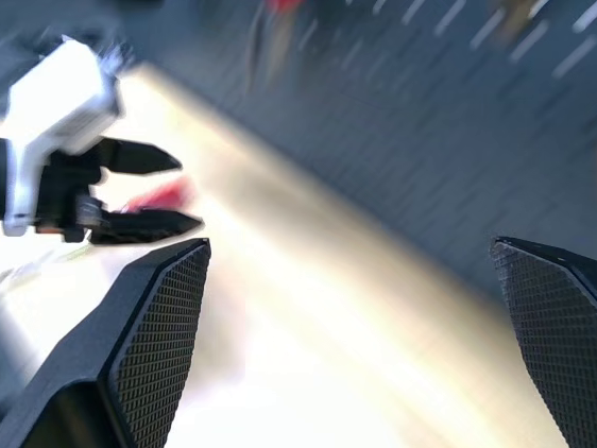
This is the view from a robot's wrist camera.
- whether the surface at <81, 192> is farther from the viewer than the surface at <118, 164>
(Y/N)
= N
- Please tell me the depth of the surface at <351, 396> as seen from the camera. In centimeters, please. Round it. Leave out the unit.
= 31
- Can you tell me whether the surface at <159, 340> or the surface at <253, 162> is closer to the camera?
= surface at <159, 340>
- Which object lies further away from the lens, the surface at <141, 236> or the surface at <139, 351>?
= surface at <141, 236>
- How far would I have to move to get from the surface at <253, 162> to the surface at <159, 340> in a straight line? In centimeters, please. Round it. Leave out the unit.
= 43
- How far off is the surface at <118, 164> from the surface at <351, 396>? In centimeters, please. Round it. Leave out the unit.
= 25
